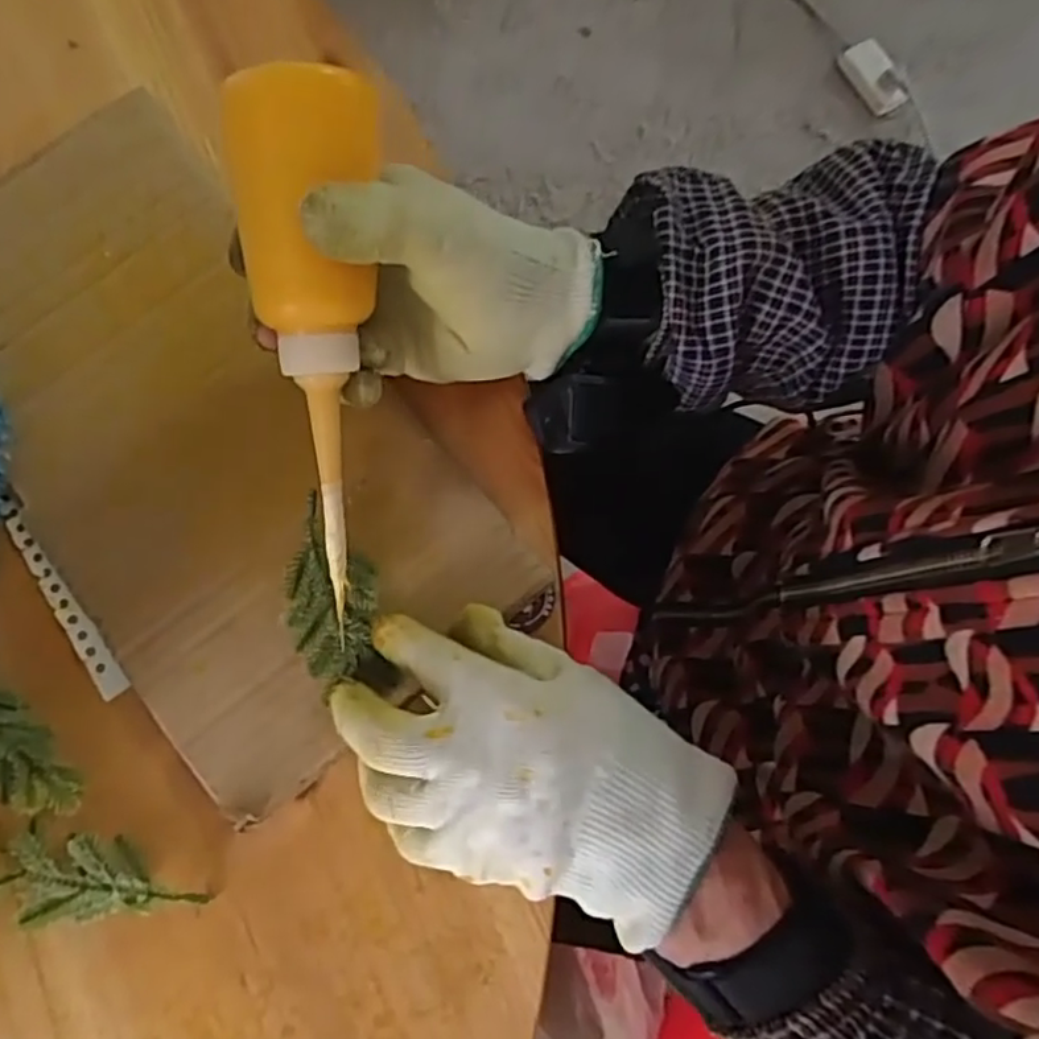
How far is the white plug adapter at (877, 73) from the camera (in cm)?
121.9
